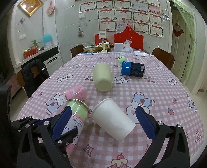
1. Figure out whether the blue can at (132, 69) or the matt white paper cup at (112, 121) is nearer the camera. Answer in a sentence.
Of the matt white paper cup at (112, 121) and the blue can at (132, 69), the shallower in depth is the matt white paper cup.
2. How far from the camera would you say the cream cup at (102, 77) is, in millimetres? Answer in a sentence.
Along the camera's viewing axis, the cream cup at (102, 77) is 265 millimeters out.
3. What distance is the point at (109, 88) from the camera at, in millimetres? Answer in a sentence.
The point at (109, 88) sits 286 millimeters from the camera.
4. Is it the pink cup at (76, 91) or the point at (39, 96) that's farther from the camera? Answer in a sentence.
Comparing how far the pink cup at (76, 91) and the point at (39, 96) are from the camera, the farther is the point at (39, 96).
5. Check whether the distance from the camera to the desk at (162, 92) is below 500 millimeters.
Yes.
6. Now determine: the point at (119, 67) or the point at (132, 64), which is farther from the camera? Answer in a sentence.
Comparing how far the point at (119, 67) and the point at (132, 64) are from the camera, the farther is the point at (119, 67).
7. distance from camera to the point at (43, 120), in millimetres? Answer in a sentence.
In this image, the depth of the point at (43, 120) is roughly 133 millimeters.
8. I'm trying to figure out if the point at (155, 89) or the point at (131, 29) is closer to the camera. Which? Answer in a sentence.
Of the point at (155, 89) and the point at (131, 29), nearest the camera position is the point at (155, 89).
